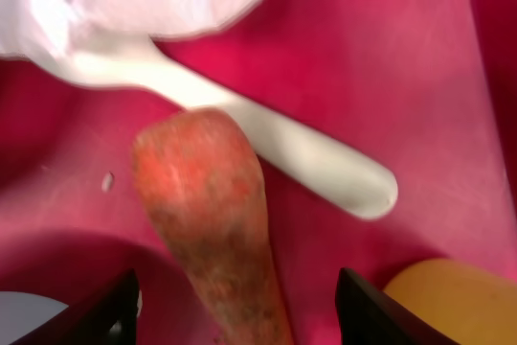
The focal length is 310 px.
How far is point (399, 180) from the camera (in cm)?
12.9
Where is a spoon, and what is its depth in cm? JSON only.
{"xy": [119, 61], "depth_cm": 9.9}
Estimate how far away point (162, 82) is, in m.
0.106
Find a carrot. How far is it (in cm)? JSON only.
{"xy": [199, 183], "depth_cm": 8.3}
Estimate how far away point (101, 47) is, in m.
0.095
